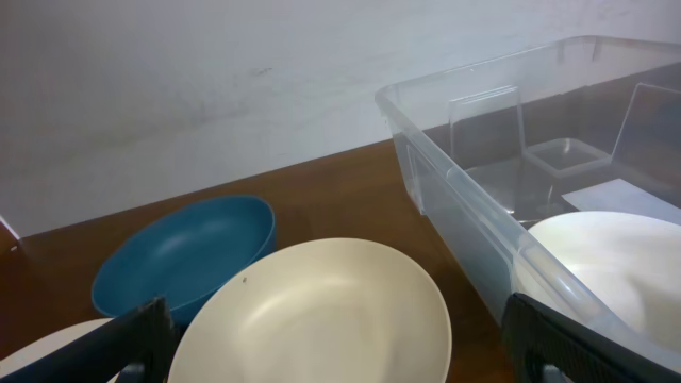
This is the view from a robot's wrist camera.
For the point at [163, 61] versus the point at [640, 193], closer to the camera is the point at [640, 193].
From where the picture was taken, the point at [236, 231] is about 18.1 in away.
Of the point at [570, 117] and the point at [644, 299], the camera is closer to the point at [644, 299].
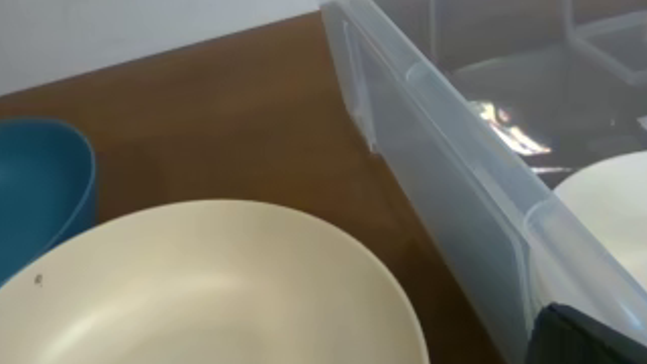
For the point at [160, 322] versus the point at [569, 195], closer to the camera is the point at [569, 195].
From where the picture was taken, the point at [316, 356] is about 11.7 in away.
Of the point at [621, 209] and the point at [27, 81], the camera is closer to the point at [621, 209].
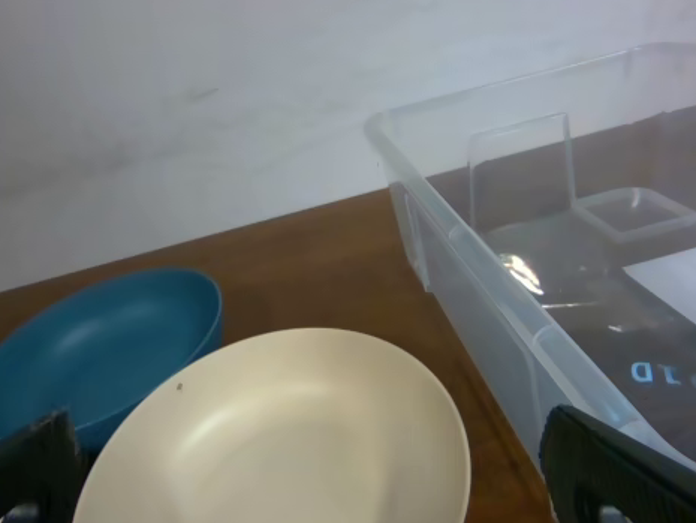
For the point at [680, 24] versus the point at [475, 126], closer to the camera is the point at [475, 126].
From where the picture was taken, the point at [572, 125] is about 17.9 in away.
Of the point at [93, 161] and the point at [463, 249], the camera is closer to the point at [463, 249].
